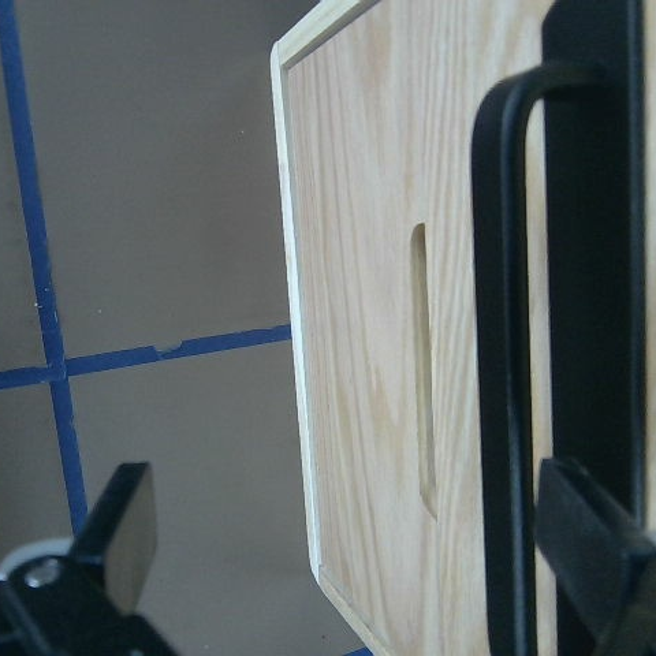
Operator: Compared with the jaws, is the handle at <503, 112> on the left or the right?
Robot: right
